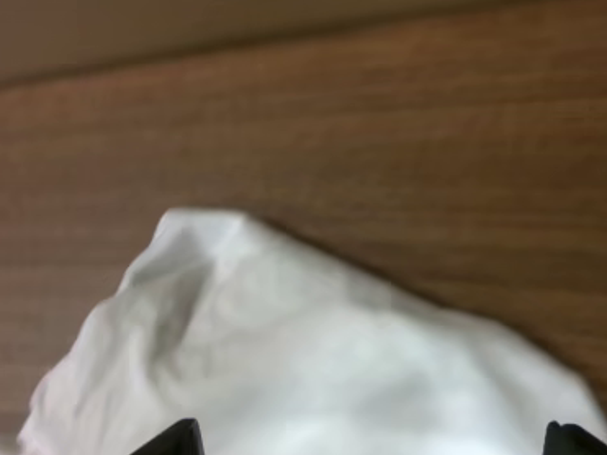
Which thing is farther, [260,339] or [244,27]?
[244,27]

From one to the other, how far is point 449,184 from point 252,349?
8.8cm

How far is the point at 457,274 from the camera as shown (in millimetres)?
172

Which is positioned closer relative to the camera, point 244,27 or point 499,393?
point 499,393

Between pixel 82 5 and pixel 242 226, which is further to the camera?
pixel 82 5

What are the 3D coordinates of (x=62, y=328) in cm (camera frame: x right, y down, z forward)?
(-9.8, 4.2, 23.4)

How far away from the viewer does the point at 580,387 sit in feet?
0.443

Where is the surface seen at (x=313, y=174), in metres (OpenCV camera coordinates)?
(0.005, -0.020, 0.208)

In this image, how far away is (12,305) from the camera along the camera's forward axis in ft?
0.819

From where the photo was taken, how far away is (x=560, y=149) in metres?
0.171

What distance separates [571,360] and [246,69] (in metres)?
0.175

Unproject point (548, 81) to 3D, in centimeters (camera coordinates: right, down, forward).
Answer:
(8.7, -5.2, 18.0)

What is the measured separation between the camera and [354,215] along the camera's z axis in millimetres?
195

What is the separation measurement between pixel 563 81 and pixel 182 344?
0.160 meters

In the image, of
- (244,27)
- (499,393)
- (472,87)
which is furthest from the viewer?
(244,27)

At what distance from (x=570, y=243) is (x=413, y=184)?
0.191 feet

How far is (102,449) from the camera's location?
188mm

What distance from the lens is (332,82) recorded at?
218mm

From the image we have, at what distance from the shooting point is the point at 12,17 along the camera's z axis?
9.71 inches

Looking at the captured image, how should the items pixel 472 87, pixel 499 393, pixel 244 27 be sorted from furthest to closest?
pixel 244 27
pixel 472 87
pixel 499 393

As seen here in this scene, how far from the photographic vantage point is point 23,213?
0.265 meters

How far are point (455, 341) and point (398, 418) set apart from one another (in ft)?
0.100

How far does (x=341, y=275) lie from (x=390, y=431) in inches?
1.99
